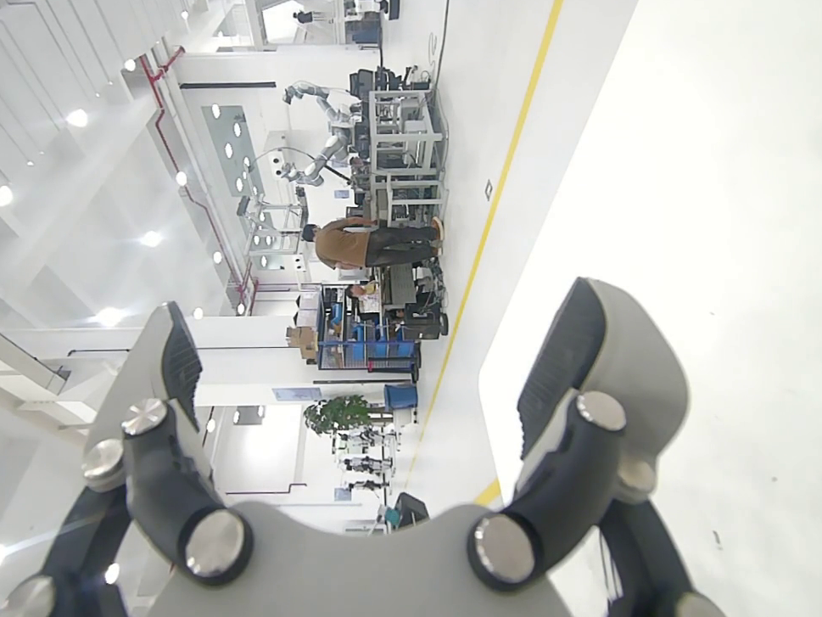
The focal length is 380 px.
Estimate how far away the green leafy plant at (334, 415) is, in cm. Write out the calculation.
Physical span ≈ 106.6 cm
Edges: (306, 421), (369, 408)
Span in pixels = sqrt((369 - 306)^2 + (421 - 408)^2) = 64 px
Distance = focal length * physical span / span in pixels = 380 * 106.6 / 64 = 632.9 cm
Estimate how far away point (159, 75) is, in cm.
563.5
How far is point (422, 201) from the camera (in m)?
4.087
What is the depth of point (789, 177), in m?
0.228
